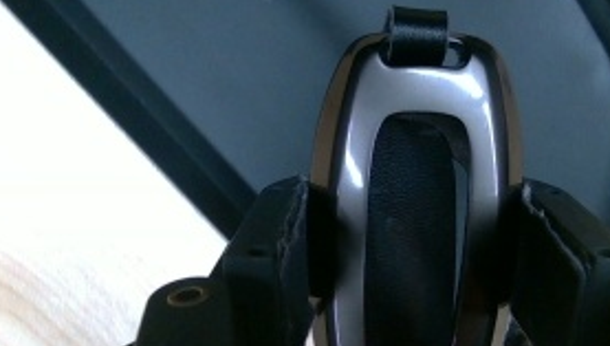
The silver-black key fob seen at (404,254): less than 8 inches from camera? Yes.
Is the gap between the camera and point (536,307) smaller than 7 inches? Yes.
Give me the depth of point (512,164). Its depth is about 3.1 inches.
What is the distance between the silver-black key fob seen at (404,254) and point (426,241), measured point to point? Looks like 0.2 inches.
